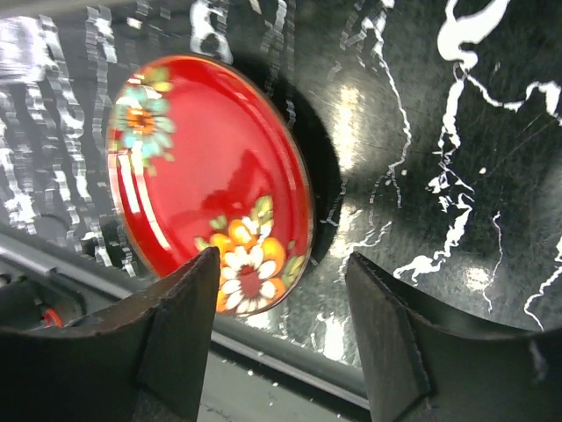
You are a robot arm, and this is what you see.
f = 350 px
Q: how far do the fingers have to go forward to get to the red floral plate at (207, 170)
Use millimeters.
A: About 75 mm.
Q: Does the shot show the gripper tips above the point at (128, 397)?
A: Yes.
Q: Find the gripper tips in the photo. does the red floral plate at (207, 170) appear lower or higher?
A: Higher.
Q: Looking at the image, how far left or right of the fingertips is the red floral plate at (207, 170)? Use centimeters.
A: 4.5 cm to the left.
